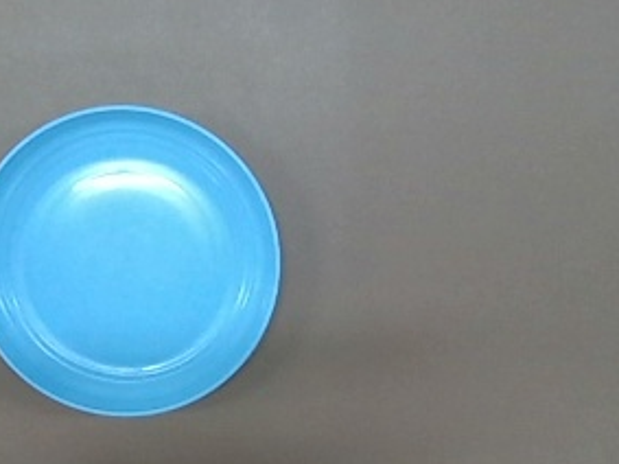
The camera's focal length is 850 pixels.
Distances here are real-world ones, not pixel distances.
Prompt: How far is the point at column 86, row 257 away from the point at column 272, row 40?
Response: around 0.182 meters

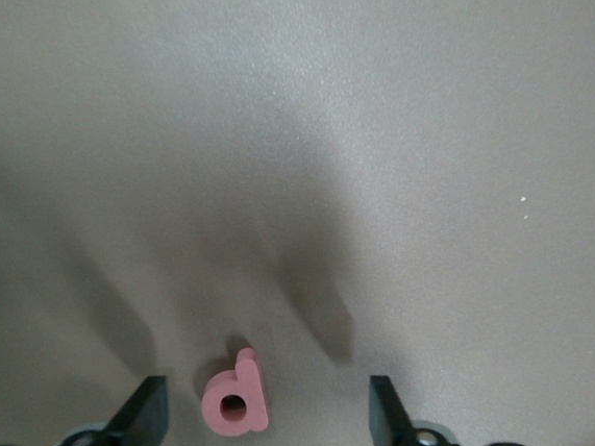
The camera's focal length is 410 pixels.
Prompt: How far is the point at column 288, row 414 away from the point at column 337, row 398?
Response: around 0.021 meters

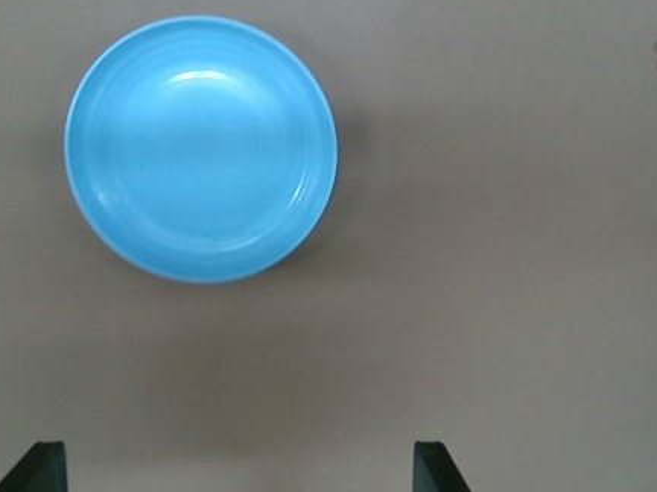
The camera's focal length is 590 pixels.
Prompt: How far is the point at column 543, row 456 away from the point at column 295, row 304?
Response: around 0.296 meters

